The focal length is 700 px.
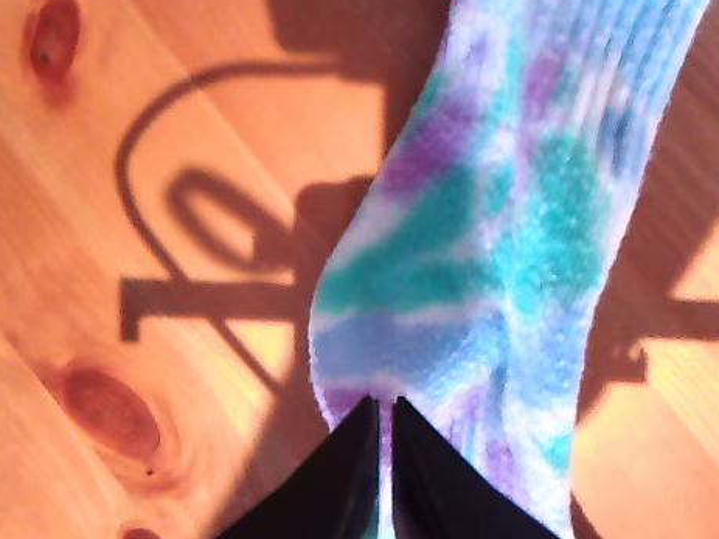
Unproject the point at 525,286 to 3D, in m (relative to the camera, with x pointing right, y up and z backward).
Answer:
(0.036, -0.004, -0.153)

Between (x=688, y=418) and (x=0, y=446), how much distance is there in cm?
20.0

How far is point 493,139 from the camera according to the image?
170 millimetres

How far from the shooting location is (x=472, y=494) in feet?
0.304

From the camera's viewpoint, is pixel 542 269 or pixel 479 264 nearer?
pixel 542 269

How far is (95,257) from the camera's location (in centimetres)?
20.9

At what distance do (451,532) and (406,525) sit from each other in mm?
23

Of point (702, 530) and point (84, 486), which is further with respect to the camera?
point (84, 486)

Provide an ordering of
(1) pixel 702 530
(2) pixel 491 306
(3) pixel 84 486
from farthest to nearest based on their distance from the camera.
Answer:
(3) pixel 84 486 > (1) pixel 702 530 > (2) pixel 491 306

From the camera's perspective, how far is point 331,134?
7.71 inches

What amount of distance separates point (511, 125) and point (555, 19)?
2.5cm

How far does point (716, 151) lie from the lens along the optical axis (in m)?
0.181

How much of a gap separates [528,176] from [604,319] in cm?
6.1

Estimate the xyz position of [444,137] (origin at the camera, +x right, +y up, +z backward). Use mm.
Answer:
(21, 33, -177)

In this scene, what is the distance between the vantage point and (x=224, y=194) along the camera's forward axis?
0.662 feet

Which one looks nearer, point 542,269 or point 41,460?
point 542,269

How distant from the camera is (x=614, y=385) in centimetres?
19.1

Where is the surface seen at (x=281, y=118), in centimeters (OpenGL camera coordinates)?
(-2.2, 4.2, -19.7)

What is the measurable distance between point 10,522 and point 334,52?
17.2cm

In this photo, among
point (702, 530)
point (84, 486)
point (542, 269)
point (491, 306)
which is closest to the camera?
point (542, 269)

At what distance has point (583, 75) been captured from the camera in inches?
5.60

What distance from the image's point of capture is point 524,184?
15.0 centimetres
